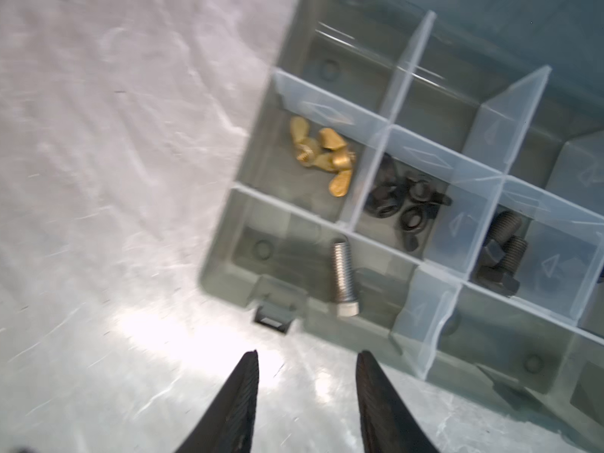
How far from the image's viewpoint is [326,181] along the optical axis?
201 millimetres

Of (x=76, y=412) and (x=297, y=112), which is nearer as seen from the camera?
(x=297, y=112)

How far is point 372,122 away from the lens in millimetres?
149

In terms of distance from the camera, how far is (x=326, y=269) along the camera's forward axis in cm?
20.6

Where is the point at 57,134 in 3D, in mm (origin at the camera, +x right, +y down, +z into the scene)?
(-192, -68, 203)

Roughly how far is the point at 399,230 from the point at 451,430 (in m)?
0.17

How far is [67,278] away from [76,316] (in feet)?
0.10

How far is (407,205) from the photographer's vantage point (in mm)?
202

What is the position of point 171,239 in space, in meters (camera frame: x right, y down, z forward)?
(-0.104, 0.010, 0.207)

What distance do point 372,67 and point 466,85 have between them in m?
0.07

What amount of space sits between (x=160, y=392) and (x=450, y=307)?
0.23 metres

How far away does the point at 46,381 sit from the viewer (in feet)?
0.71

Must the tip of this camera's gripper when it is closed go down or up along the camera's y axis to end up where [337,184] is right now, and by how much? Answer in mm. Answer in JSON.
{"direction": "up", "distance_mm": 78}

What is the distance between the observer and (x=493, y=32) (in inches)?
7.53

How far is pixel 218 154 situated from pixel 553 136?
0.868ft

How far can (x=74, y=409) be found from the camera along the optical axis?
0.22 metres

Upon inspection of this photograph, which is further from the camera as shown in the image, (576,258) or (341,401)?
(341,401)

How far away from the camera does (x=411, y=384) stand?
8.43 inches

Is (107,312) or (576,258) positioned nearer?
(576,258)

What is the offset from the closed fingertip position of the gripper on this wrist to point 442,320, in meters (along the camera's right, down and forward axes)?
(0.084, 0.005, 0.058)

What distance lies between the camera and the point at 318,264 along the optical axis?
0.674ft

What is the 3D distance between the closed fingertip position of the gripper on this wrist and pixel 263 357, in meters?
0.13

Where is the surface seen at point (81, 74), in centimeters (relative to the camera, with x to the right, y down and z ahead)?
(-17.2, -11.2, 19.9)

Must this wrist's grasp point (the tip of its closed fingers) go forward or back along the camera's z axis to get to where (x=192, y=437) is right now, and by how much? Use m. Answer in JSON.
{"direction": "back", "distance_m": 0.034}

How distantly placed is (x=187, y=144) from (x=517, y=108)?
0.23 meters
